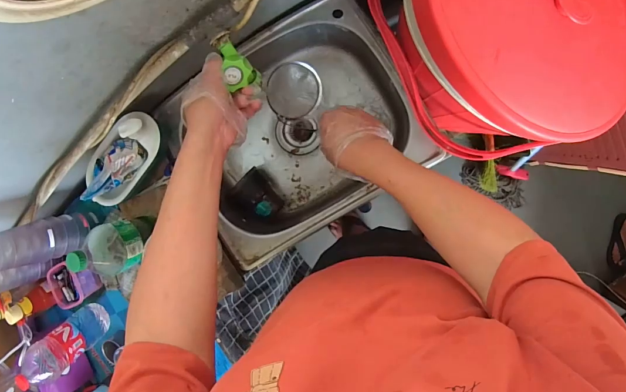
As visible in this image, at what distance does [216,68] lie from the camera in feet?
1.38

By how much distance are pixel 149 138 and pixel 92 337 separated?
49.1cm

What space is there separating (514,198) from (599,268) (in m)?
0.62

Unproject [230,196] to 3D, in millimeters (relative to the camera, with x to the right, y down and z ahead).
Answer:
(-172, -2, 748)

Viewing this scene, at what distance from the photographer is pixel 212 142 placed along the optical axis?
0.40 m

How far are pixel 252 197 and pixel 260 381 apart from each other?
21.92 inches

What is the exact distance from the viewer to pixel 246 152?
2.745 feet

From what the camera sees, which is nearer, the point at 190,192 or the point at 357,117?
the point at 190,192

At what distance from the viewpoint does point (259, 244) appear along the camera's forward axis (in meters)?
0.71

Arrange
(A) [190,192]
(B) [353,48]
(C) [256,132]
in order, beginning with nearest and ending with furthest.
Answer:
(A) [190,192], (B) [353,48], (C) [256,132]

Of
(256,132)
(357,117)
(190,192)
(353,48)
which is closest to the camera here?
(190,192)

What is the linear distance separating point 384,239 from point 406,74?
0.920ft

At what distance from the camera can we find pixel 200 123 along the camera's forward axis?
1.284 feet

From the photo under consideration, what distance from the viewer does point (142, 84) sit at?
507 millimetres

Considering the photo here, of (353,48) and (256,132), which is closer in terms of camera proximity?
(353,48)

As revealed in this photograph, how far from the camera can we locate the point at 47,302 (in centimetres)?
65.6

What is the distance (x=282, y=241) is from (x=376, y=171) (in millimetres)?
326

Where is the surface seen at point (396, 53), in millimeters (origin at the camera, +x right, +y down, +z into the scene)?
(135, -246, 572)

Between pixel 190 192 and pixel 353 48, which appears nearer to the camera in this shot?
pixel 190 192

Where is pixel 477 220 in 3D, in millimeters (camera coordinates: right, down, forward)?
(167, 20, 341)

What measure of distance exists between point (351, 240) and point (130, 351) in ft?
1.22

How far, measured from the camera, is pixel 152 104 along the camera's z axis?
24.75 inches

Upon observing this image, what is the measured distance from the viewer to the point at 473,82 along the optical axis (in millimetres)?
399
